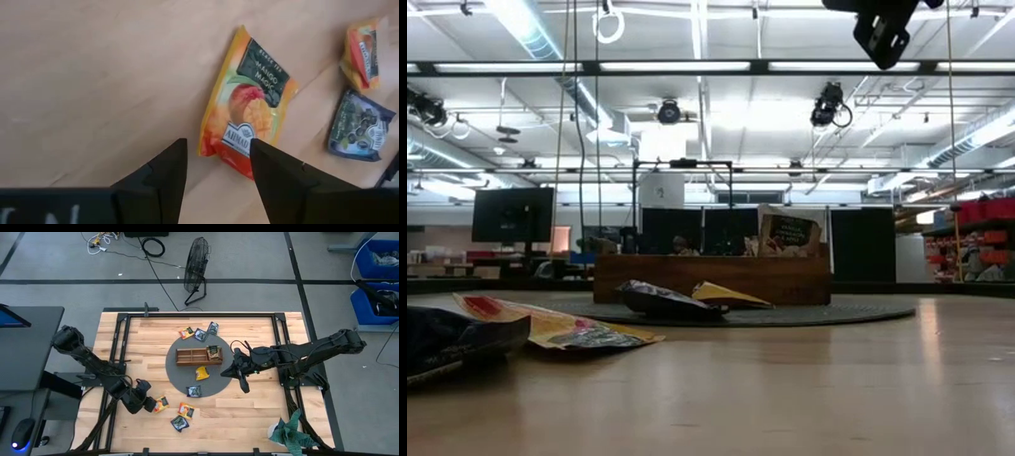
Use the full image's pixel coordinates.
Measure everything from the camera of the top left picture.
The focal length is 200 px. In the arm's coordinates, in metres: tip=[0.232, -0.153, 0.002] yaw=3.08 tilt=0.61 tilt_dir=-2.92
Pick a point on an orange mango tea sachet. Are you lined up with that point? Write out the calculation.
Orange mango tea sachet: at (246, 112)
Where the gripper would land, going straight down: (219, 149)
Gap right in the image: about 0.020 m
Gap up in the image: about 0.017 m
Image right, in the arm's axes = (cos(yaw), sin(yaw)) = (cos(3.08), sin(3.08)) = (-0.998, 0.062)
Image up, in the arm's axes = (-sin(yaw), cos(yaw)) = (-0.062, -0.998)
Move = gap right * image right + gap up * image up = 0.020 * (-0.998, 0.062) + 0.017 * (-0.062, -0.998) = (-0.021, -0.016) m
New position = tip + move = (0.232, -0.153) + (-0.021, -0.016) = (0.211, -0.169) m
Distance to move = sqrt((-0.021)^2 + (-0.016)^2) = 0.026 m
Lined up (within 0.02 m)? 0.026 >= 0.02, so no
